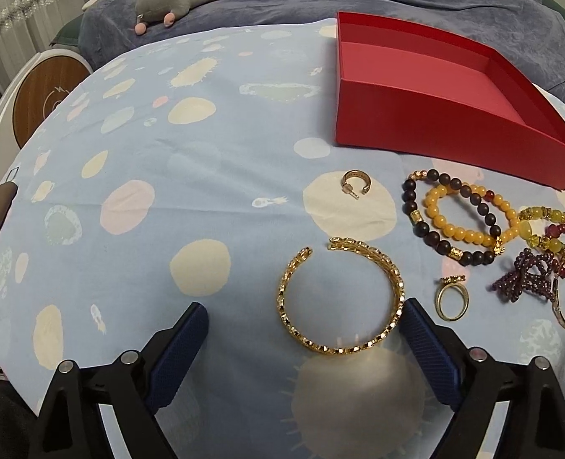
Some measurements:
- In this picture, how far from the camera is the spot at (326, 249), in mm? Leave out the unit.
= 129
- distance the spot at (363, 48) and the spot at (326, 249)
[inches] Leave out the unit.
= 11.5
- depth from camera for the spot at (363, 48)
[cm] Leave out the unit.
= 26.4
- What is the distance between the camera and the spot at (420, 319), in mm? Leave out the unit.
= 87
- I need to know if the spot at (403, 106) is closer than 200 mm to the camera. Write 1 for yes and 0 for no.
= 1
